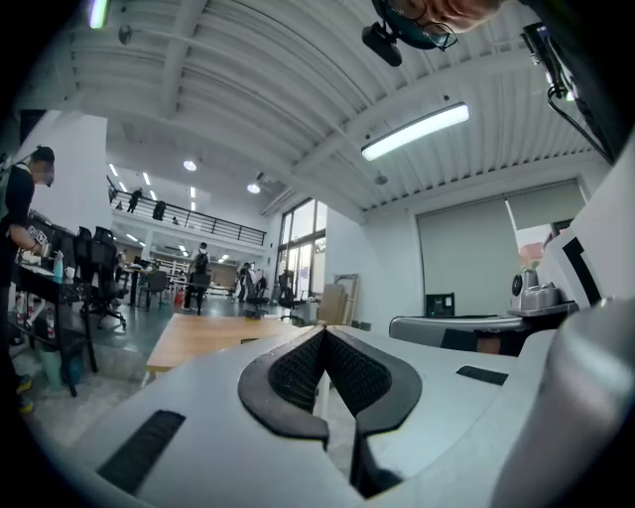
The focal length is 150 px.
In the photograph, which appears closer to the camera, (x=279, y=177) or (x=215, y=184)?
(x=279, y=177)

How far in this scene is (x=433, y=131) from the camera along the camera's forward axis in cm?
102.6

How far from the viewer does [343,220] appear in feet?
12.926

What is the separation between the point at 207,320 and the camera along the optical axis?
1049mm

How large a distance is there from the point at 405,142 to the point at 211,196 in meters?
7.492

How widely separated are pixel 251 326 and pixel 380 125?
2497mm

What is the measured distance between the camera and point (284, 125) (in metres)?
1.464

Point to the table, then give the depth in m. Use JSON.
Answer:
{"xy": [208, 335], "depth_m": 0.753}

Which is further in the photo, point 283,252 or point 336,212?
point 283,252

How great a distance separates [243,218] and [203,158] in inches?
128.64

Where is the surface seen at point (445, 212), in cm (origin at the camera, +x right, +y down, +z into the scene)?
(241.0, -76.5, 236.0)

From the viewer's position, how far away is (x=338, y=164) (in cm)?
207.1

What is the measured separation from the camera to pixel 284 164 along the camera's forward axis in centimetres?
199.7

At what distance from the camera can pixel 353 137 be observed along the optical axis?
143.2cm

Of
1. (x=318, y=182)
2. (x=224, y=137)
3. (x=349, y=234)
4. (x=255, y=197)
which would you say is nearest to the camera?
(x=224, y=137)

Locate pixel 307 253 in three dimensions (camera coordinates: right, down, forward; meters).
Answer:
(-0.497, 0.040, 5.341)

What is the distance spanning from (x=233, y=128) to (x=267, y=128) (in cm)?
44.6

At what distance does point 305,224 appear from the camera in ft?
19.361
